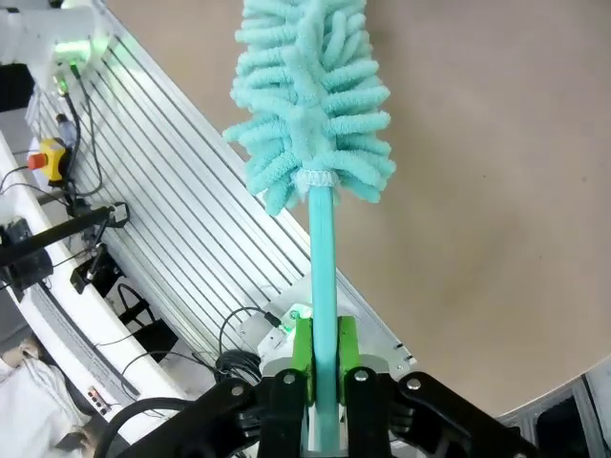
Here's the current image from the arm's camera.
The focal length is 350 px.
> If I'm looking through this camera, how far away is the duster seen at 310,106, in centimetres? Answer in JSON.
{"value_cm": 12.4}
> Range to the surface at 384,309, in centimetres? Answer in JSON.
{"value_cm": 36.9}
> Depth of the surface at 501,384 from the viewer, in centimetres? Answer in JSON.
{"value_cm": 34.7}
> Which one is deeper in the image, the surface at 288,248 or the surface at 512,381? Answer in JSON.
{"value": "surface at 288,248"}
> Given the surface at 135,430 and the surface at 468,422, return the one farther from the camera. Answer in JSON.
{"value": "surface at 135,430"}
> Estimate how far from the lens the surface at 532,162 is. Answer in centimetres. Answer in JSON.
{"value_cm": 26.2}
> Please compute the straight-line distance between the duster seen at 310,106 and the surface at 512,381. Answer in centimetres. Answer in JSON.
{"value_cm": 39.9}
